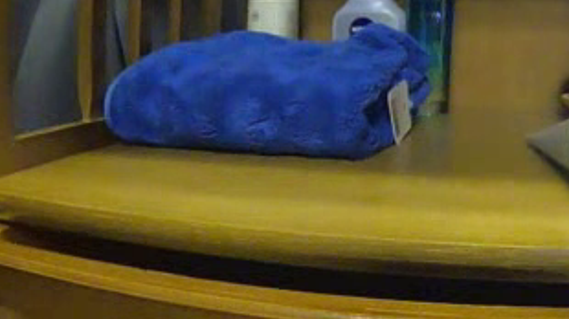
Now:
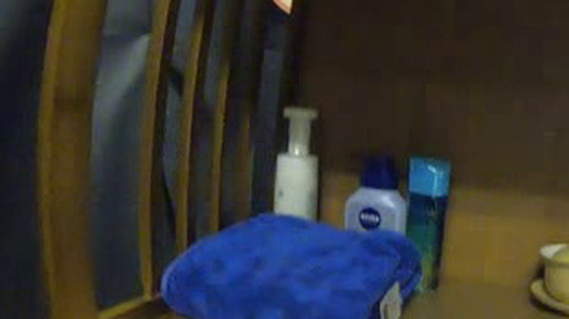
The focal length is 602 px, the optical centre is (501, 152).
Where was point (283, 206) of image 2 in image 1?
[258, 25]
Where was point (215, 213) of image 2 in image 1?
[175, 33]
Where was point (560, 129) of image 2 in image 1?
out of view
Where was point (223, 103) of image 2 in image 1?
out of view
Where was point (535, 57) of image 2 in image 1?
out of view
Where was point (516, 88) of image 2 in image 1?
out of view
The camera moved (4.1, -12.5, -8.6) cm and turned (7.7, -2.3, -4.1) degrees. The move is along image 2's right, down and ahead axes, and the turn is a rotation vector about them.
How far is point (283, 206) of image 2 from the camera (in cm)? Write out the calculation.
In image 1: (258, 25)
Lens distortion: too large to triangulate
Depth by eye ≈ 58.9 cm
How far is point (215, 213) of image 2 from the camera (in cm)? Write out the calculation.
In image 1: (175, 33)
Lens distortion: too large to triangulate
Depth by eye ≈ 49.5 cm
